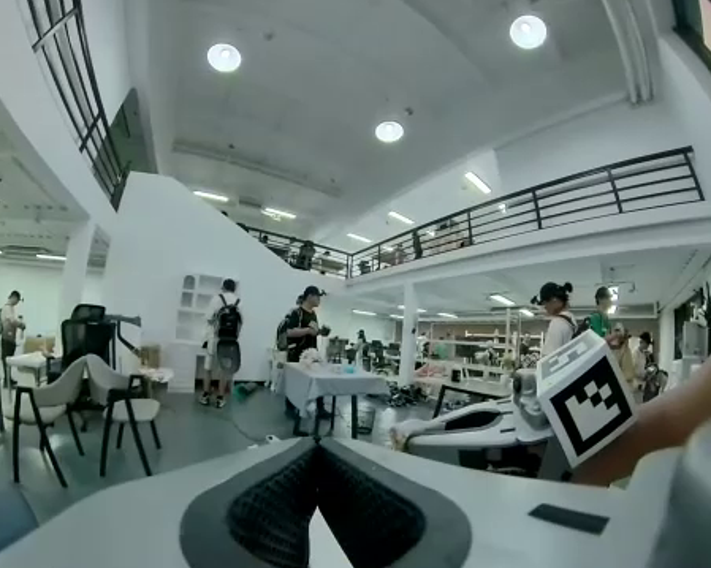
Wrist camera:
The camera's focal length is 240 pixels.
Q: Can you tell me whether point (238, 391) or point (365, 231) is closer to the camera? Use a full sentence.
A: Between point (238, 391) and point (365, 231), the one that comes first in depth is point (238, 391).
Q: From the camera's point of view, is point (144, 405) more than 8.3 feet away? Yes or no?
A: No
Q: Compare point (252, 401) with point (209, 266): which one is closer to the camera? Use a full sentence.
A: Between point (252, 401) and point (209, 266), the one closer to the camera is point (252, 401).
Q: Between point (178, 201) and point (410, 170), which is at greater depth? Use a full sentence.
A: When point (178, 201) and point (410, 170) are compared by camera distance, the farther is point (410, 170).
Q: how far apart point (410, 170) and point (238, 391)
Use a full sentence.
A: From point (410, 170) to point (238, 391) it is 23.3 feet.
